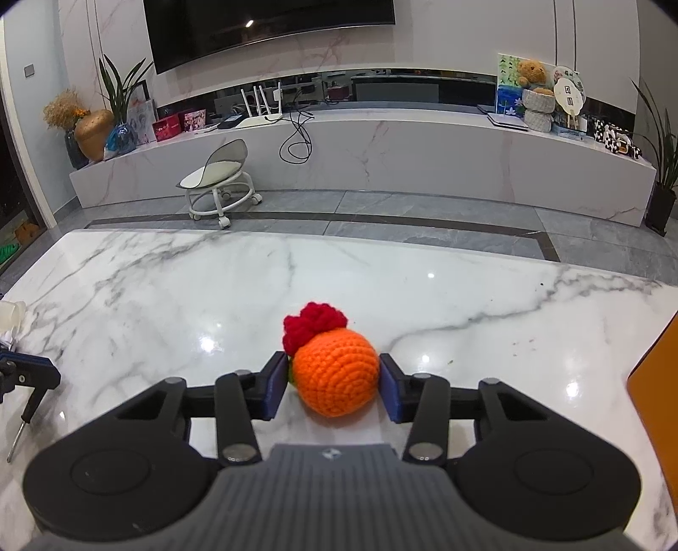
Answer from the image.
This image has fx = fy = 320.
Input: Ignore everything else; how wide is the orange crochet ball? I need it in meters.
Output: 0.034 m.
Input: I need the actual distance from the teddy bear at pixel [530, 69] to the orange crochet ball at pixel [335, 368], not the on-screen one. I need it in meters.
Output: 1.403 m.
Input: Depth-wise, the teddy bear at pixel [530, 69] or the orange crochet ball: which comes first?
Output: The orange crochet ball.
